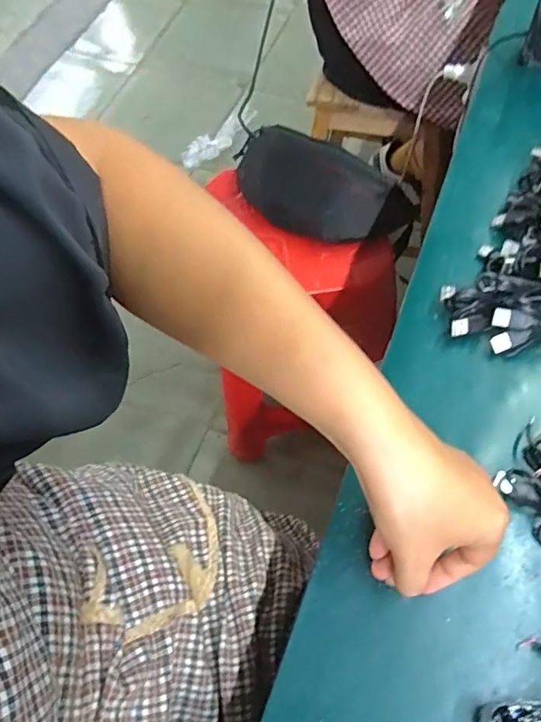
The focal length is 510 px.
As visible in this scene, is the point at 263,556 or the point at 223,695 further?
the point at 263,556

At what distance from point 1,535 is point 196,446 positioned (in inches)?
35.19

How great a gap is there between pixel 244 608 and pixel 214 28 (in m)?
2.130

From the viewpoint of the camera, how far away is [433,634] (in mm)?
300

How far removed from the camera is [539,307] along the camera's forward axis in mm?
416

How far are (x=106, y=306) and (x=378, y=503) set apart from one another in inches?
6.50

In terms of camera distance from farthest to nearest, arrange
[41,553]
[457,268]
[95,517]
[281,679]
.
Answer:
[457,268]
[95,517]
[41,553]
[281,679]

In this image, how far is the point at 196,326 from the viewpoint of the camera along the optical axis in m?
0.271

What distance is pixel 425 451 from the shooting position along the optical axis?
0.819 ft

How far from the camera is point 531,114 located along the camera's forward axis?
56.2 cm

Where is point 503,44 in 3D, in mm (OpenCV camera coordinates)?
(261, -340, 614)

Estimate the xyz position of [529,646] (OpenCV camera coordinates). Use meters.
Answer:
(0.170, 0.187, 0.293)

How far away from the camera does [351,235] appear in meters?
0.775

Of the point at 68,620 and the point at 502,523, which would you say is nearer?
the point at 502,523

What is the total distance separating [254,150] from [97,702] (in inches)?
29.72

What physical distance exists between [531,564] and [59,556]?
0.325 metres

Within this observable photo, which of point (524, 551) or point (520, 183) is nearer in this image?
point (524, 551)

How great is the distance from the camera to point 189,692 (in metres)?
0.348

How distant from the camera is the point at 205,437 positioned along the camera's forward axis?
1.172 meters

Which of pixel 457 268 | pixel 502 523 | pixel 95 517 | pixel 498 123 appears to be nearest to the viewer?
pixel 502 523

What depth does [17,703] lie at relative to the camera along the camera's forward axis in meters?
0.215

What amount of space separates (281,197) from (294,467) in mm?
546

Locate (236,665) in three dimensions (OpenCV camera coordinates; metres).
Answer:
(-0.027, 0.240, 0.364)
